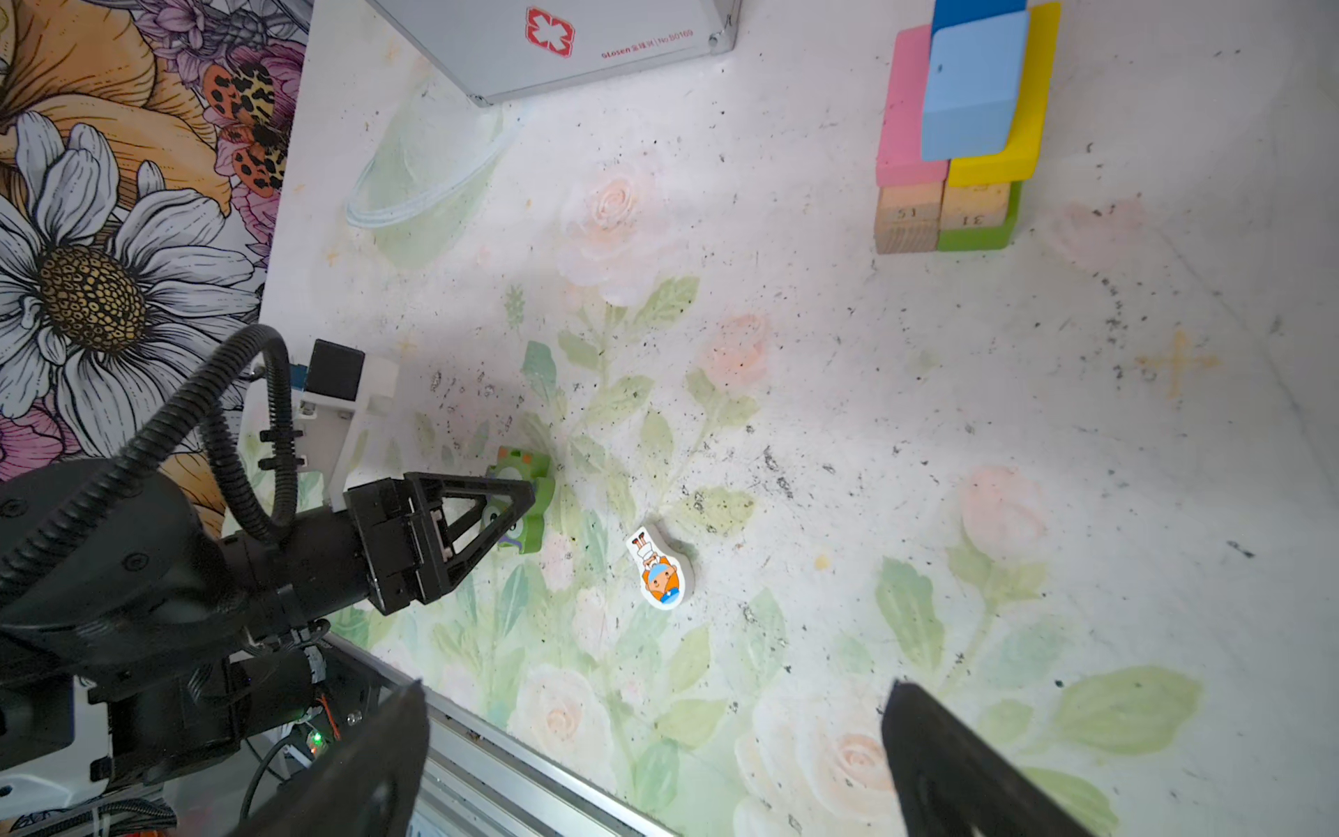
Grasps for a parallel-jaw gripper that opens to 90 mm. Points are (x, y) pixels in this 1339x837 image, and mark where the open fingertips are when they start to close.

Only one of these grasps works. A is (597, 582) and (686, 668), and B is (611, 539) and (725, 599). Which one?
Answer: B

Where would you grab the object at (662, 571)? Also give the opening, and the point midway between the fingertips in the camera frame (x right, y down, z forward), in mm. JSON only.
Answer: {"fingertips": [[640, 599], [687, 534]], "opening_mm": 52, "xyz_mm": [4, 75, 302]}

